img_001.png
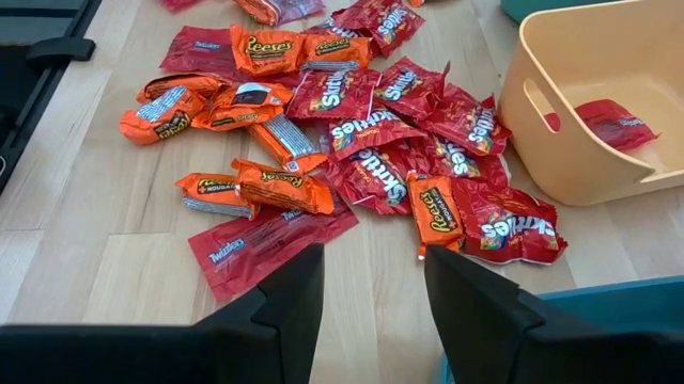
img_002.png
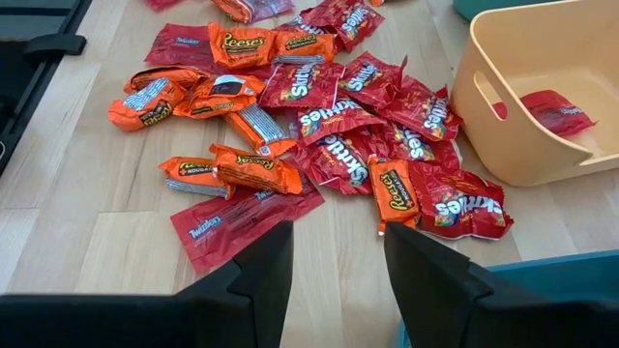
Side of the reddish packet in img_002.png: right.
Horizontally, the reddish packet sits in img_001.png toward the right.
